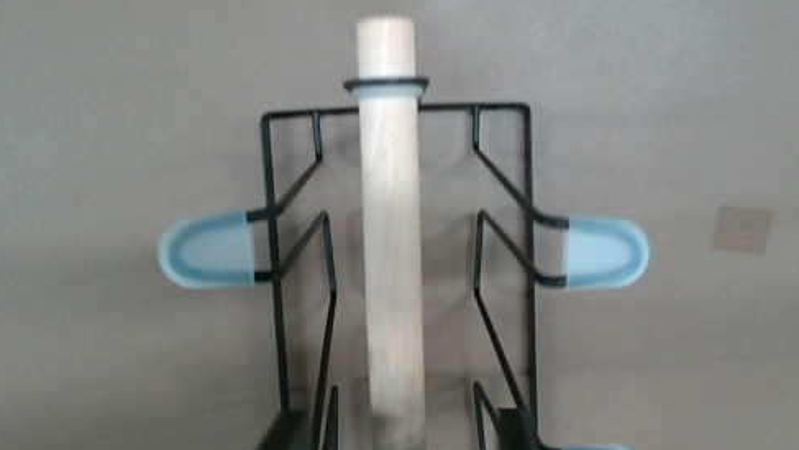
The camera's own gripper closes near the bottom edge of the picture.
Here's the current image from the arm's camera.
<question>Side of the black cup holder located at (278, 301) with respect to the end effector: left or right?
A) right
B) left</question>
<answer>B)</answer>
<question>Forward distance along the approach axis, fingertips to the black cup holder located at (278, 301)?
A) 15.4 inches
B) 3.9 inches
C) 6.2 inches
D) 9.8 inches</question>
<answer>C)</answer>
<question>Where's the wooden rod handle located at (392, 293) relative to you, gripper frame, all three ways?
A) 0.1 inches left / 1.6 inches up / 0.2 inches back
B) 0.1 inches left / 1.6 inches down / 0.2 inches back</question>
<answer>A)</answer>
